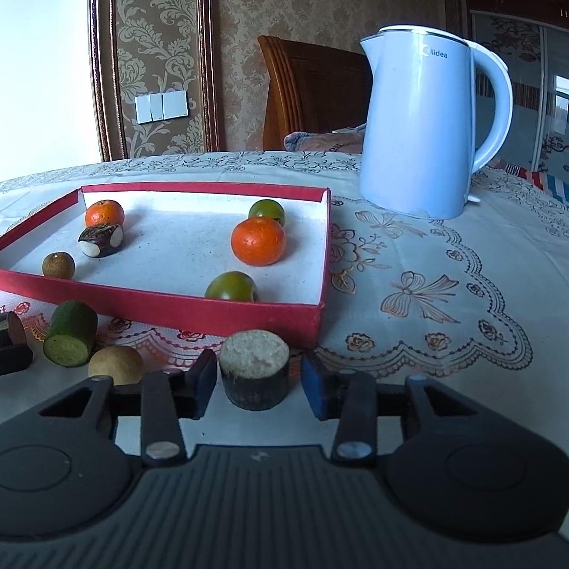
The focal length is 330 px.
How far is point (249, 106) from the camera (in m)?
1.15
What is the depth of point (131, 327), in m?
0.21
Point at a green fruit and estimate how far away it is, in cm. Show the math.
Pixel: (233, 285)
Edges: (210, 283), (256, 287)
Size in pixels = sqrt((256 - 210)^2 + (287 - 283)^2) = 46 px
Real size: about 2.7 cm
Depth = focal length * real size / size in pixels = 330 * 2.7 / 46 = 19.4 cm
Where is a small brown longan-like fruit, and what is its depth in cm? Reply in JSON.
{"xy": [57, 265], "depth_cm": 23.1}
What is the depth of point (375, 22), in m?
1.33
